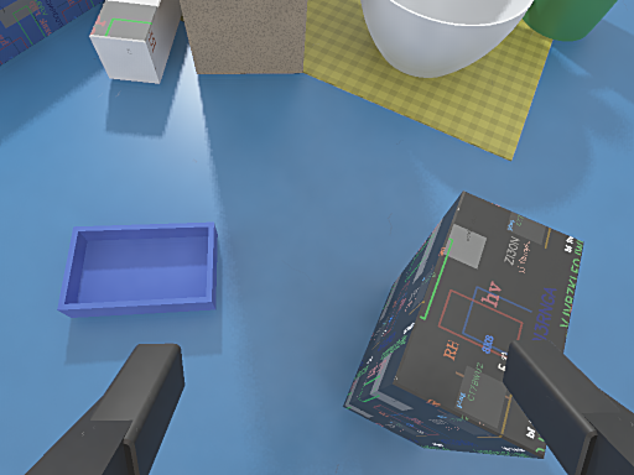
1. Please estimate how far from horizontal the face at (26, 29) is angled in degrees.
90
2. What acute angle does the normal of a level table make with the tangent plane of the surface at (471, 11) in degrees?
31
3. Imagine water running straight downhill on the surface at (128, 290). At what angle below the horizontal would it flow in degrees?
0
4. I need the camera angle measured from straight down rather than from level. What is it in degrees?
26
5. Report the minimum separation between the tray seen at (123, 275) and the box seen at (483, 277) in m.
0.09
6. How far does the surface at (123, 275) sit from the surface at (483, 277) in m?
0.20
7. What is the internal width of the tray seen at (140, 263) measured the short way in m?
0.04
